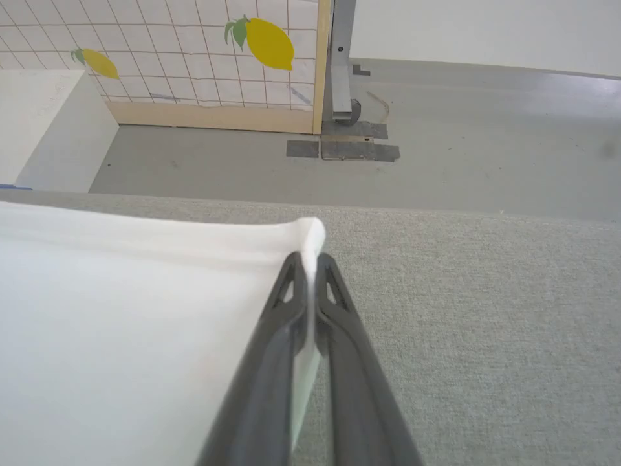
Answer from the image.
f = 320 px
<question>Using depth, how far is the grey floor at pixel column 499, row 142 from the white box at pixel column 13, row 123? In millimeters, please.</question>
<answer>975 mm</answer>
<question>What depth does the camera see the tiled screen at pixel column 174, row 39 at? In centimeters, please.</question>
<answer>53.5 cm</answer>
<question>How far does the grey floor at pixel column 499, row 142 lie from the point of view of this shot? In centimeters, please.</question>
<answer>72.5 cm</answer>
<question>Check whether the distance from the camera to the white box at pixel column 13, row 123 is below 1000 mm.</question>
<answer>yes</answer>
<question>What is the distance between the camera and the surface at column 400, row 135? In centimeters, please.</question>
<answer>72.7 cm</answer>
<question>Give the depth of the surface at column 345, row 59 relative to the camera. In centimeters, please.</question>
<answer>70.6 cm</answer>
